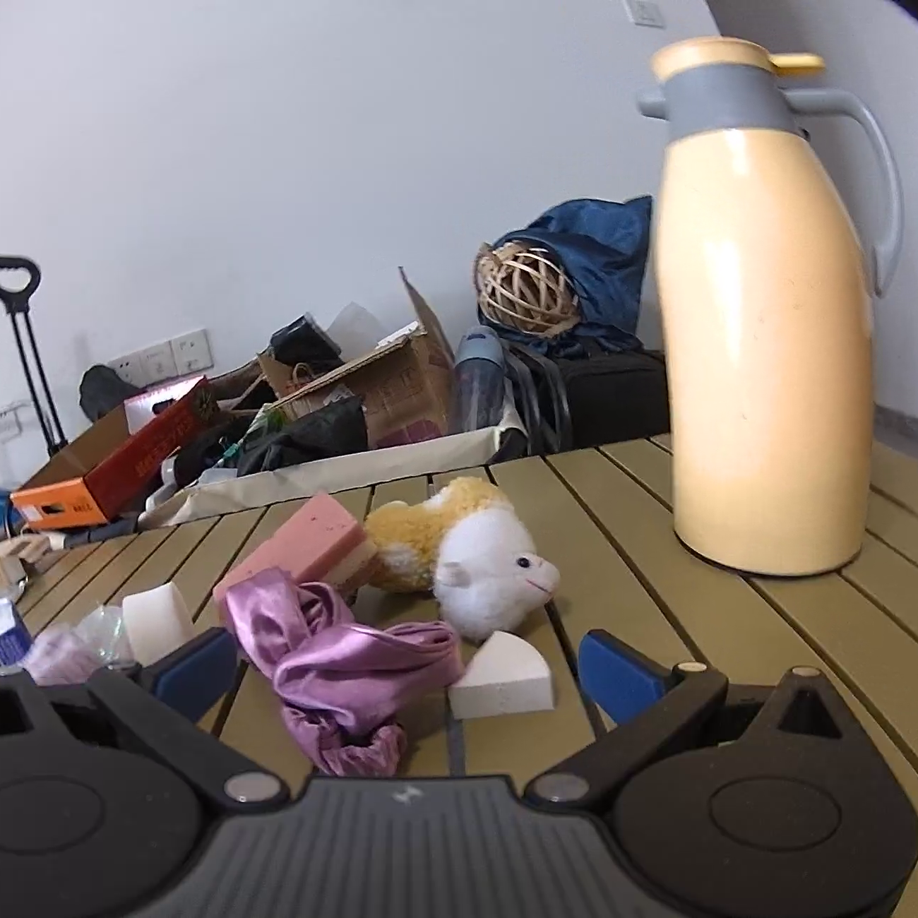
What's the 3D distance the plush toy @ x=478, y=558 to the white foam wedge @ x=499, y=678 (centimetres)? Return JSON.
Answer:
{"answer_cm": 6.7}
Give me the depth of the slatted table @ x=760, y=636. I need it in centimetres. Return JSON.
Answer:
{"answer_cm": 21.3}
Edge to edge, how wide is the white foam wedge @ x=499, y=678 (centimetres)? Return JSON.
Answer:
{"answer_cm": 3.9}
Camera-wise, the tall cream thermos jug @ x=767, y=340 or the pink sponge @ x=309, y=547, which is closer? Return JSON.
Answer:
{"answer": "tall cream thermos jug"}
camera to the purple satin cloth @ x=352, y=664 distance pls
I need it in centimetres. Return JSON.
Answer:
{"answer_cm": 19.6}
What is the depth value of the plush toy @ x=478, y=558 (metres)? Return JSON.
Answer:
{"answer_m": 0.259}
